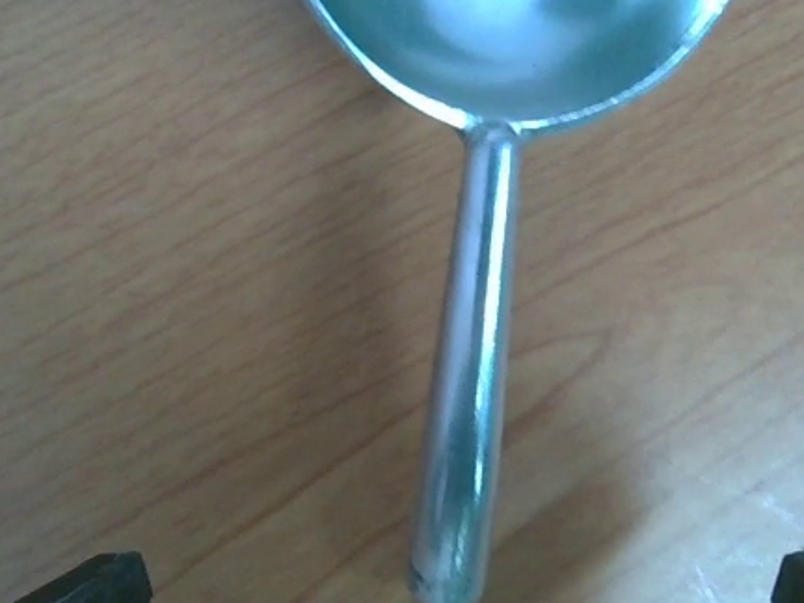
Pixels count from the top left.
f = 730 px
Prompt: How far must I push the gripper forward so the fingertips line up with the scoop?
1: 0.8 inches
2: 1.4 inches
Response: 2

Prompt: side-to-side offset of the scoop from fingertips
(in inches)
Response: Right by 0.3 inches

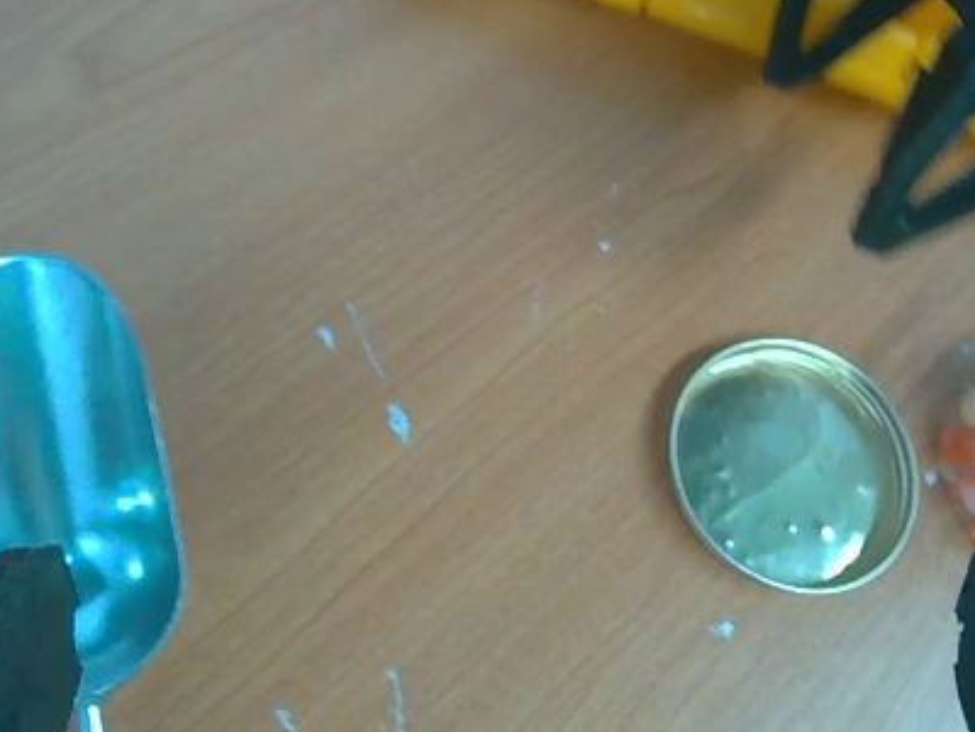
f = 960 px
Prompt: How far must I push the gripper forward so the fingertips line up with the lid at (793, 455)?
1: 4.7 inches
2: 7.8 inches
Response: 2

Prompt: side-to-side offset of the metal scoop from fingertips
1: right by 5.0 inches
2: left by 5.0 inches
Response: 2

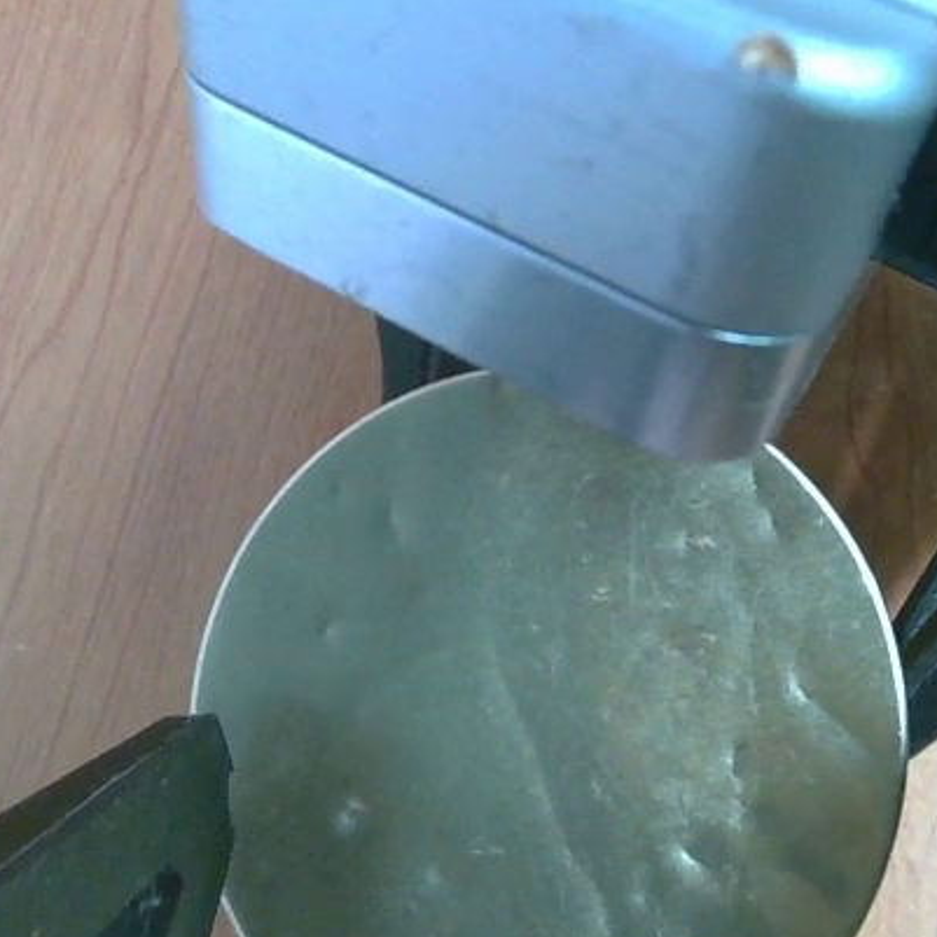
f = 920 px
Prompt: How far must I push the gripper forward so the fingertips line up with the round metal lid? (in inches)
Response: 0.4 inches

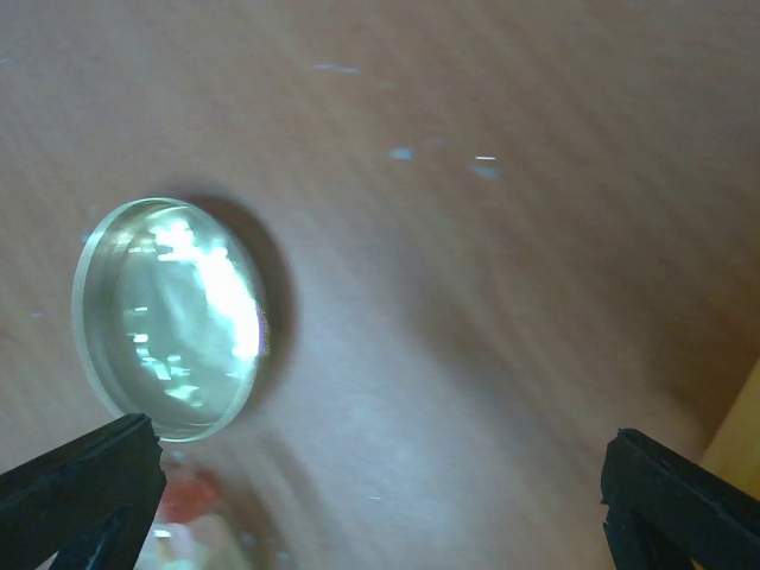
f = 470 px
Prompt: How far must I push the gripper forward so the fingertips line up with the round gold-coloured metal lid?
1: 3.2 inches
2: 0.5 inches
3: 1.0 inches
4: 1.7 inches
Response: 1

